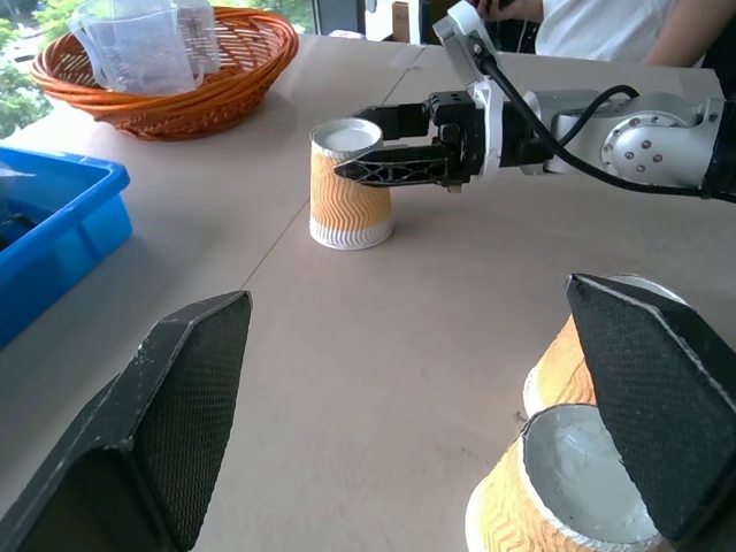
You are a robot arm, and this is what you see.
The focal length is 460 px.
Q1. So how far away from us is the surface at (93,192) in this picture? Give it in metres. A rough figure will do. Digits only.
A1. 0.33

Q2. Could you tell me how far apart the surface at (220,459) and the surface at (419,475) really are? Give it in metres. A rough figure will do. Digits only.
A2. 0.18

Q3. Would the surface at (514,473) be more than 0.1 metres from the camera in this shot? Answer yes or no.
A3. yes

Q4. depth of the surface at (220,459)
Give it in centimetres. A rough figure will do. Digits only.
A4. 8

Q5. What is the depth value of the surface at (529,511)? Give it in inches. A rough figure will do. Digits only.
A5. 6

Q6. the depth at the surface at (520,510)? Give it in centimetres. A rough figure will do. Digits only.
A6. 17

